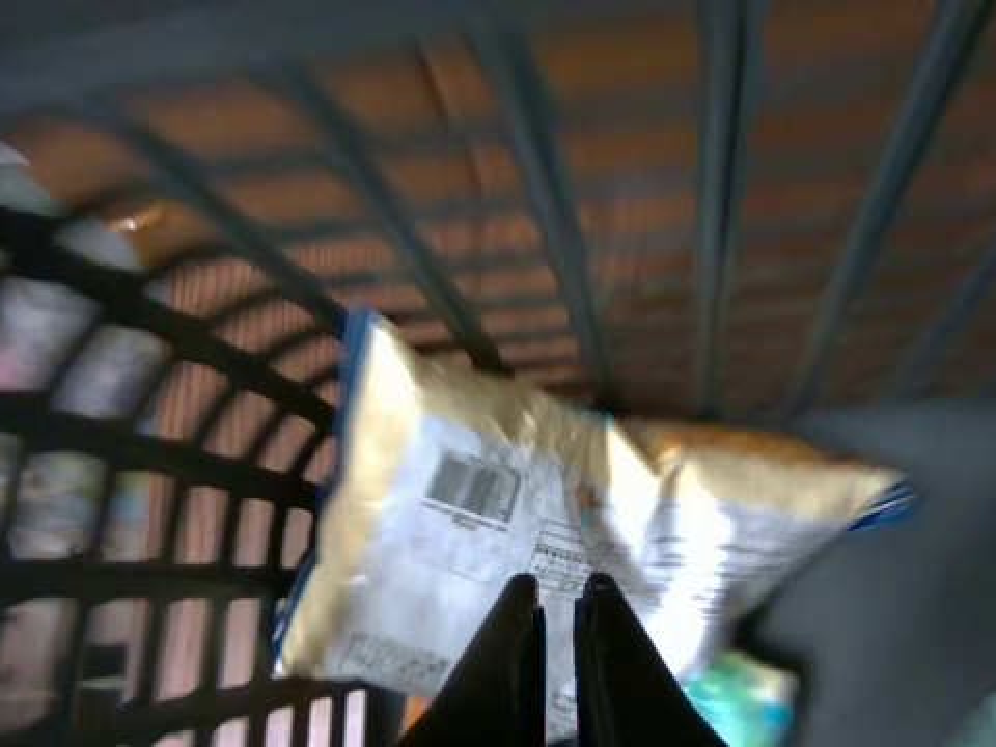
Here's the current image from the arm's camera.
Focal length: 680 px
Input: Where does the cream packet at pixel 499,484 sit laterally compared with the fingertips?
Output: 1.6 cm to the left.
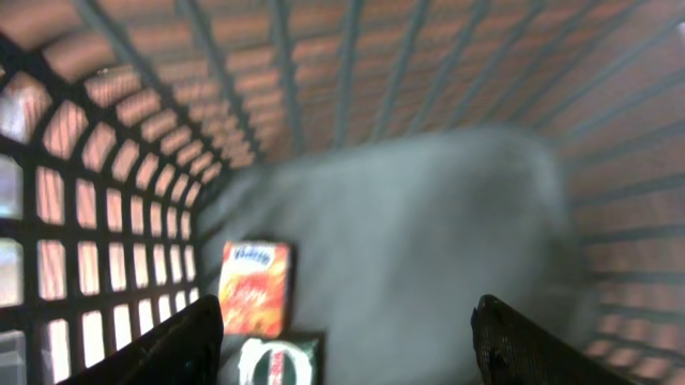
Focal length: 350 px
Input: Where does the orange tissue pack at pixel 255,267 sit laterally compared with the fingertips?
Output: 7.5 cm to the left.
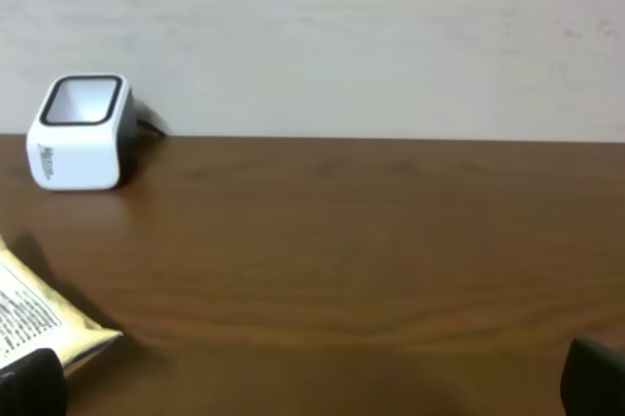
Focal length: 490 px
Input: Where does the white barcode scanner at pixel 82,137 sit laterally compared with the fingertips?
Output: 21.4 cm to the left.
